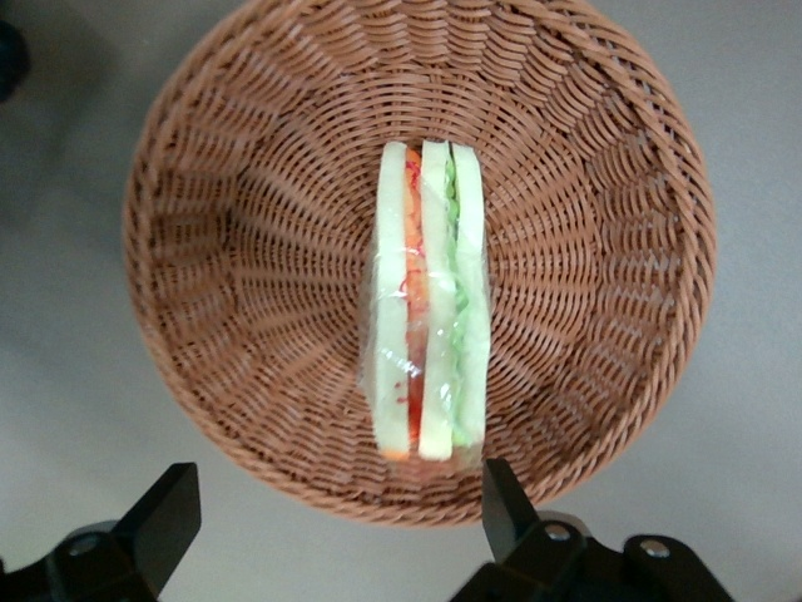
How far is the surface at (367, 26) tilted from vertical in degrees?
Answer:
33°
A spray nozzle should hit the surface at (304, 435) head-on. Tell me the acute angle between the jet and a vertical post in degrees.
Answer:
59°
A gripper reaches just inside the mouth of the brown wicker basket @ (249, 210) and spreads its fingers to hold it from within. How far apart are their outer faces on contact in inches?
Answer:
10.8 inches
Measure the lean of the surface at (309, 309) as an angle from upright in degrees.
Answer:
88°
